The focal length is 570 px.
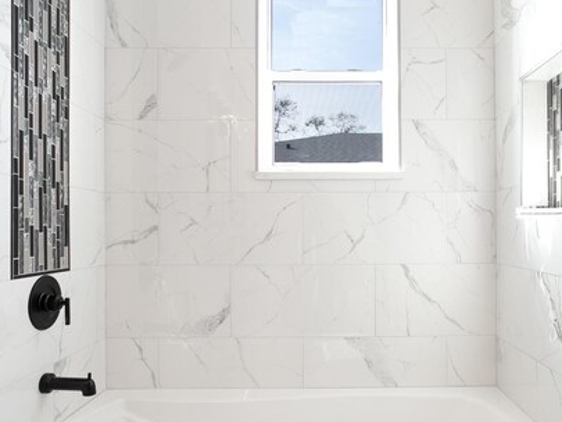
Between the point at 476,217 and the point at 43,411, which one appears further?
the point at 476,217

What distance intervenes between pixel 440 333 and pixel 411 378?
0.22 m

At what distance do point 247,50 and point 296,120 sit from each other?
1.23 feet

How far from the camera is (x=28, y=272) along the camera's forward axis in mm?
1755

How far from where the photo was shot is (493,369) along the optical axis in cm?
236

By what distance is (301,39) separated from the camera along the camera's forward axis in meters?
2.61

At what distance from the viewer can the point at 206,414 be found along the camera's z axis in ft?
7.38

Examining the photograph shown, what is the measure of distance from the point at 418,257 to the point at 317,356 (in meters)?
0.59

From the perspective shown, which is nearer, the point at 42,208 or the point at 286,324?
the point at 42,208

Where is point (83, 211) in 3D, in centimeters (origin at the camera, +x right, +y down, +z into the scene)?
(-75, 0, 219)

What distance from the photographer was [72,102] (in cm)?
212

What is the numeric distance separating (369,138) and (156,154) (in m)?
0.94

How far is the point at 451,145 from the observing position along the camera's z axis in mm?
2389

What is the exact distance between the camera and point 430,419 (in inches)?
88.5

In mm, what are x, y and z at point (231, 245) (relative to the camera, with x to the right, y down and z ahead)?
(-209, 143, 2381)

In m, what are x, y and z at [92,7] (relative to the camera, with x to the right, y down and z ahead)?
(-0.75, -0.80, 2.30)

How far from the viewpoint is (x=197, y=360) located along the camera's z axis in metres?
2.37

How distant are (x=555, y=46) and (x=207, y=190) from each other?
4.52ft

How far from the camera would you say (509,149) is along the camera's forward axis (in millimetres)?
2200

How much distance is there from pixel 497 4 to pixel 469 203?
0.82 metres
